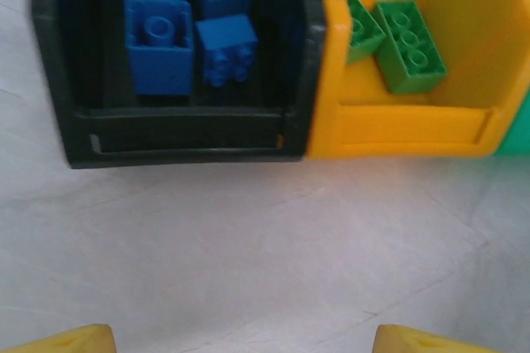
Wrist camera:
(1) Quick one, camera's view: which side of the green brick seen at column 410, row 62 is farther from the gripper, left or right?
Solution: Right.
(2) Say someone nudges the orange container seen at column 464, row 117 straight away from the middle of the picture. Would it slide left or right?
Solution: Right.
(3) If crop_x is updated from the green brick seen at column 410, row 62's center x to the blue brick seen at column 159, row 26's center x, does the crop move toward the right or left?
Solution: Left.
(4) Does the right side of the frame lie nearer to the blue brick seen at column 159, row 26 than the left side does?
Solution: No.
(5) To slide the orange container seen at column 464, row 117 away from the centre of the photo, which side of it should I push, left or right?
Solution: Left.
